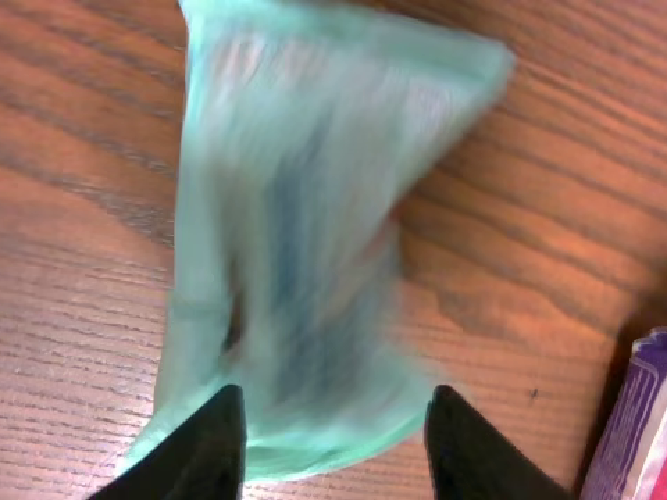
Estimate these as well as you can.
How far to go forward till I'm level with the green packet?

Around 7.1 cm

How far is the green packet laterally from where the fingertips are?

Right by 0.3 cm

